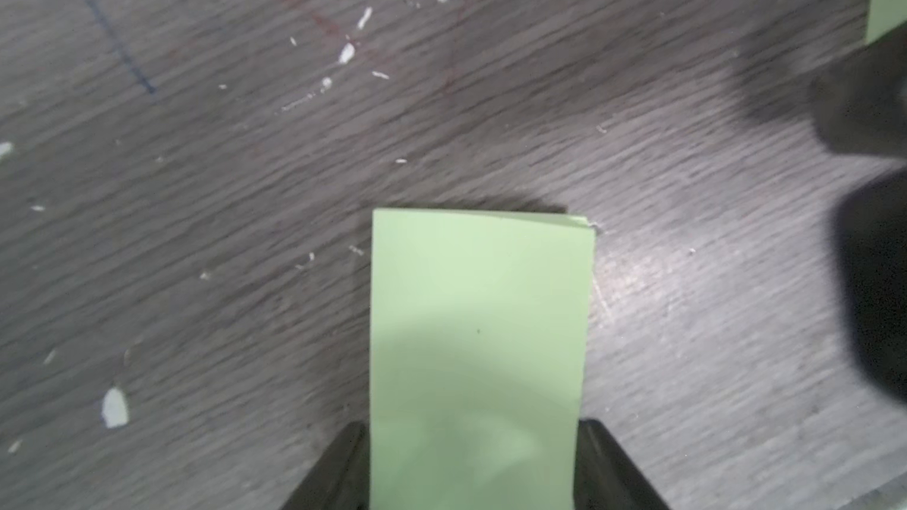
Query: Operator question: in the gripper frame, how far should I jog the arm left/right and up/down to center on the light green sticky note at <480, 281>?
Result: right 0.003m; up 0.038m
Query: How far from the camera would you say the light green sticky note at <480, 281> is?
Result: about 0.087m
